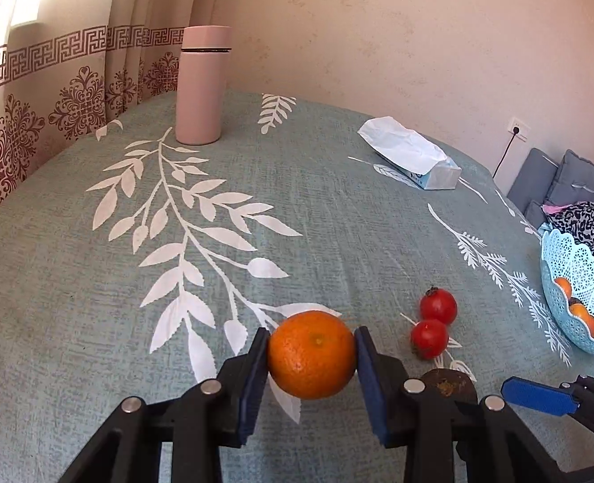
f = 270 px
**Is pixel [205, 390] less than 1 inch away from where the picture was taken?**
no

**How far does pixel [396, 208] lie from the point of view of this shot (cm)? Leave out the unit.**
30.1

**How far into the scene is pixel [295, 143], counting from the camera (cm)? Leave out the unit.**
37.9

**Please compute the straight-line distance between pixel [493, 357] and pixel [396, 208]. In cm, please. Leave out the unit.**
19.4

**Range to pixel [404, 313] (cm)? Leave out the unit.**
18.8

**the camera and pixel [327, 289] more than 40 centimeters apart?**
no

